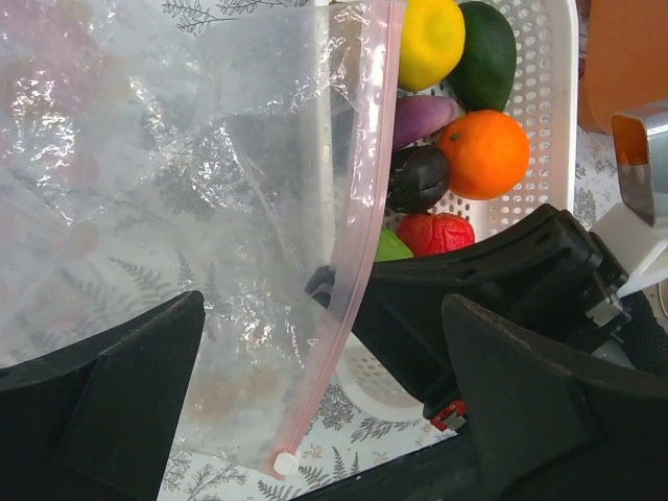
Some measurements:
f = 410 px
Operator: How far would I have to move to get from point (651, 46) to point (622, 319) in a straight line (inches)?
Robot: 15.1 inches
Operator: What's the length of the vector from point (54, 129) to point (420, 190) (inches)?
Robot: 9.9 inches
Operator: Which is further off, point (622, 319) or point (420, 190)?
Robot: point (420, 190)
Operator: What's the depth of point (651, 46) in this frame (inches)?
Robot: 14.9 inches
